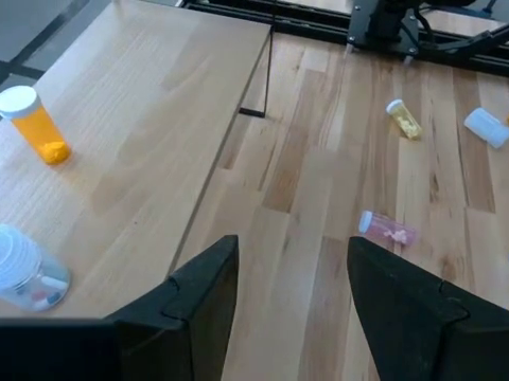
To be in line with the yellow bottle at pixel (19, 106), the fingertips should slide 18.0 cm to the left.
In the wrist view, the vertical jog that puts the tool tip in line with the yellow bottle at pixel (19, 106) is 3.2 cm up.
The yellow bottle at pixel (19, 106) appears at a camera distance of 23.1 cm.
